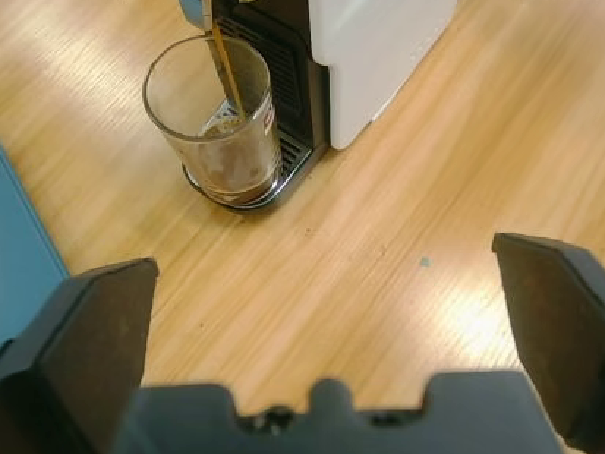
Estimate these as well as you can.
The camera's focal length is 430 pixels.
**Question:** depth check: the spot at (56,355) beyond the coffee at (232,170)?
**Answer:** no

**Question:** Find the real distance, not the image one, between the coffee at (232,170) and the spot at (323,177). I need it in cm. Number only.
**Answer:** 9.6

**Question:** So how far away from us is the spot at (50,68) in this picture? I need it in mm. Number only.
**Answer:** 423

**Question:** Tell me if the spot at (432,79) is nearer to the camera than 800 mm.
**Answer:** yes

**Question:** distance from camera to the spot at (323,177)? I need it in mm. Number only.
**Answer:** 360

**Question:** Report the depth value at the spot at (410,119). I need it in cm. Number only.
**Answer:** 37.8

